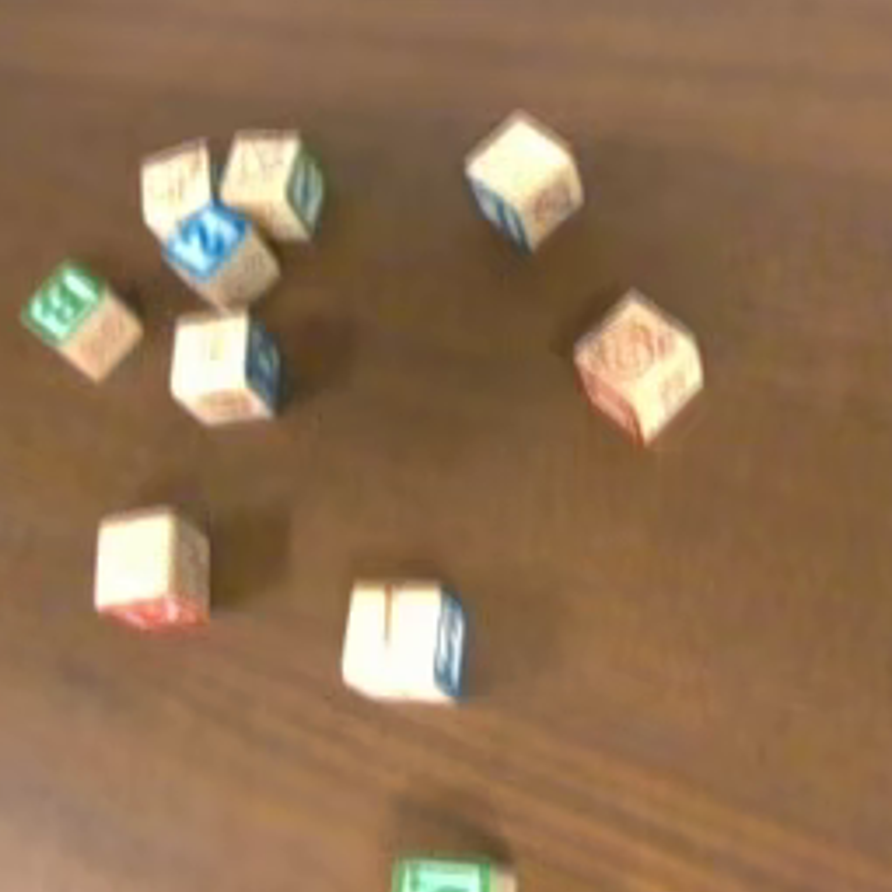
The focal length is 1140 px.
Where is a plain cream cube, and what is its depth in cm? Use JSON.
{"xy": [641, 369], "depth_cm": 38.2}
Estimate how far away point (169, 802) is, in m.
0.390
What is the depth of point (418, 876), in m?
0.328
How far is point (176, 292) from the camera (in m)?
0.493
